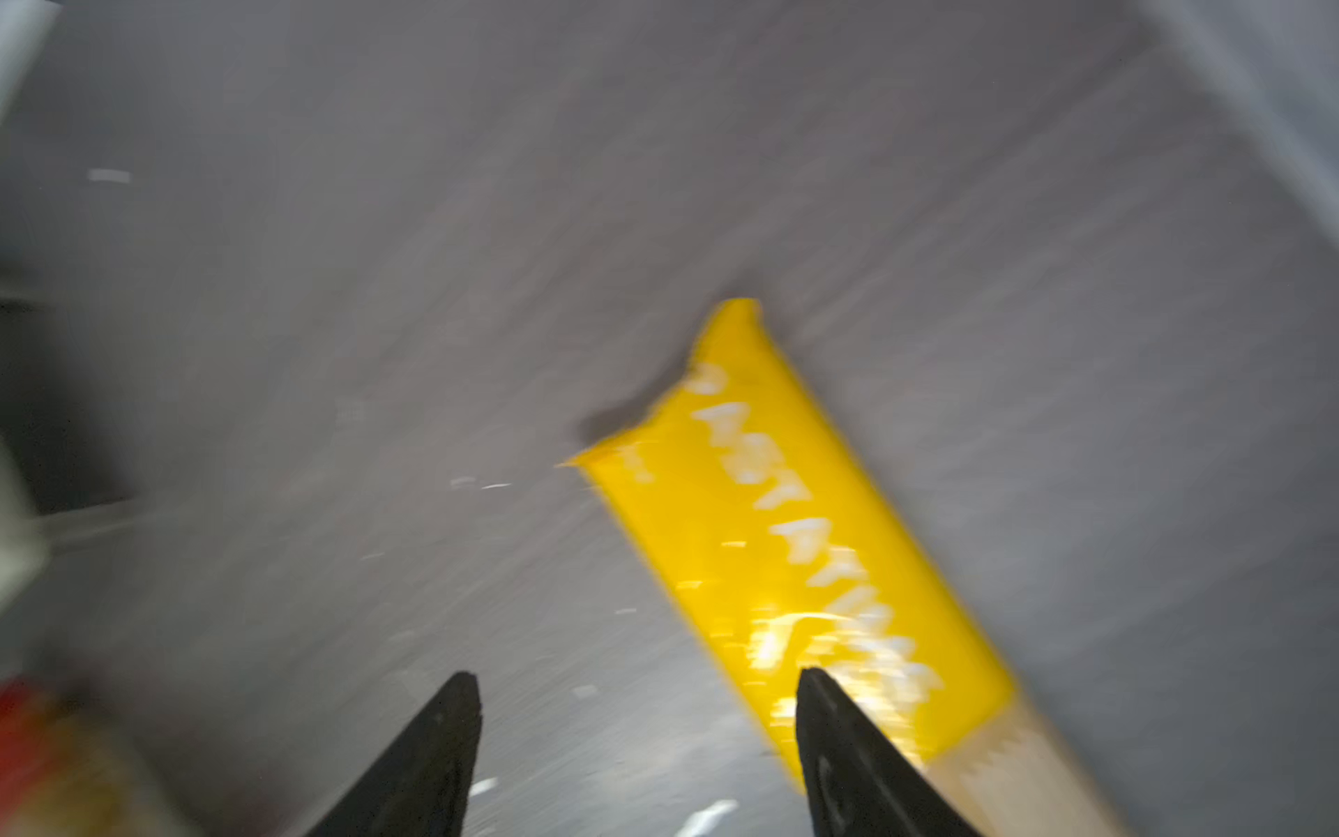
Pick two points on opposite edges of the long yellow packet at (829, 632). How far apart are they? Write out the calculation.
Physical size ~ 8.0 cm
Opposite edges: (742, 693), (929, 563)
Size in pixels = sqrt((929 - 742)**2 + (693 - 563)**2) = 228 px
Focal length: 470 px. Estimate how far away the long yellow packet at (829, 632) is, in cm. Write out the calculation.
Distance from the camera = focal length * physical size / size in pixels = 470 * 8.0 / 228 = 16.5 cm
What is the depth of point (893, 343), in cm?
17.2
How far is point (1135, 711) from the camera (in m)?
0.160
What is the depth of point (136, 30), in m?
0.256
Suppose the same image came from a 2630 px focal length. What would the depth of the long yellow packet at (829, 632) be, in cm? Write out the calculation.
Distance from the camera = focal length * physical size / size in pixels = 2630 * 8.0 / 228 = 92.3 cm
